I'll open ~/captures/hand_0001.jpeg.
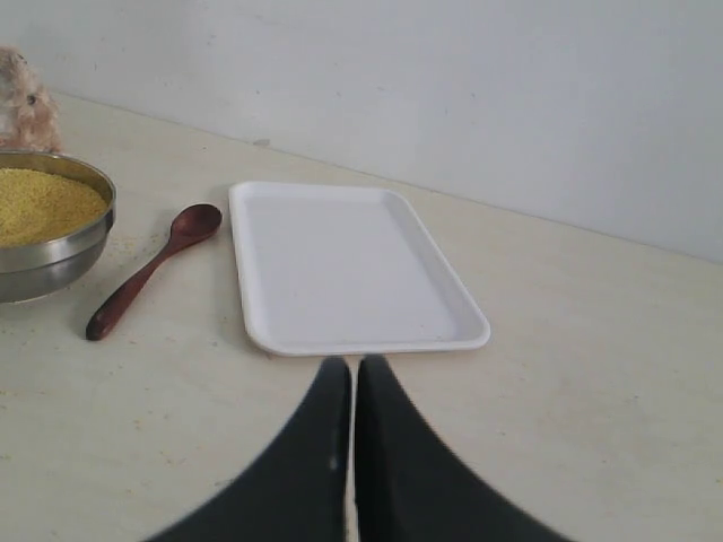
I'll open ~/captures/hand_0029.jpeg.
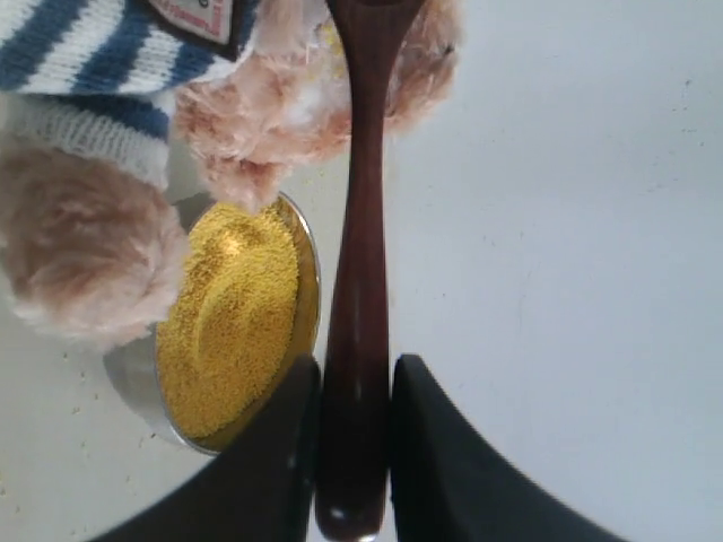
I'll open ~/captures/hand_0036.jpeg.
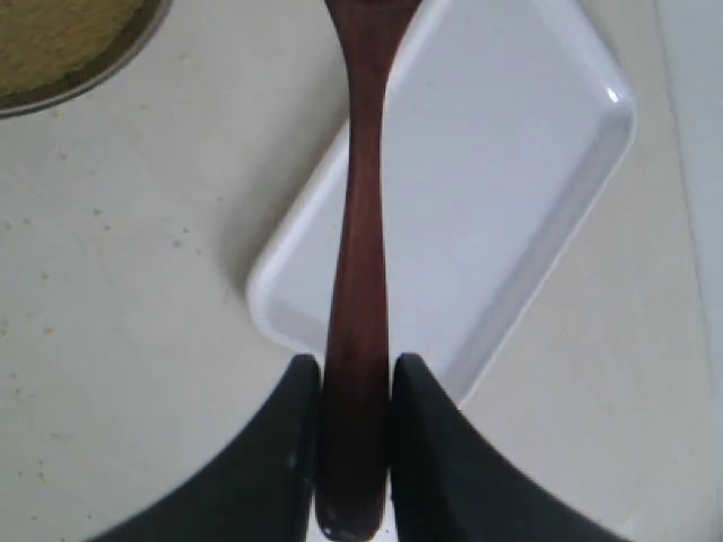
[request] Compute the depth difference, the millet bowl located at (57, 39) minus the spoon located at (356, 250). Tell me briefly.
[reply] The millet bowl located at (57, 39) sits 7.6 cm further back.
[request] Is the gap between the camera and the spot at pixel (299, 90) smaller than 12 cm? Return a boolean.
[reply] false
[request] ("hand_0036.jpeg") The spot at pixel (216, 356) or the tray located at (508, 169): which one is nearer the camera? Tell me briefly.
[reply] Looks like the spot at pixel (216, 356).
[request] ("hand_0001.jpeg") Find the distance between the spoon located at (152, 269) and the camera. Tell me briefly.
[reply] The spoon located at (152, 269) sits about 43.5 cm away.
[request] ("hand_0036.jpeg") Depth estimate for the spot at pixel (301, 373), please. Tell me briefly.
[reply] The depth is 10.5 cm.
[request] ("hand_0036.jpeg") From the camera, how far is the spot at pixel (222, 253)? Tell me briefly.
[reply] About 28.0 cm from the camera.
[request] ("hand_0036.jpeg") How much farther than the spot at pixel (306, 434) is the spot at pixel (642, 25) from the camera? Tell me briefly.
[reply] Around 30.6 cm deeper.
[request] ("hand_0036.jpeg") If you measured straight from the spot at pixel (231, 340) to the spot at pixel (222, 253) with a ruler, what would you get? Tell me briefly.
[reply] About 4.9 cm, straight-line.
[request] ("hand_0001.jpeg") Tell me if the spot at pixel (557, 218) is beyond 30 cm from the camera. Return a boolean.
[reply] true
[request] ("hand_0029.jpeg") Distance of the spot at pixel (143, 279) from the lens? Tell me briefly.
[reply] Around 14.3 cm.
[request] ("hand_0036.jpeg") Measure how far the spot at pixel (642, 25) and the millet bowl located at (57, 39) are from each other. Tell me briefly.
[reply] My estimate is 37.4 cm.
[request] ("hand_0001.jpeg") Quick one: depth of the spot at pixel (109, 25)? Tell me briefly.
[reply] 67.1 cm or so.
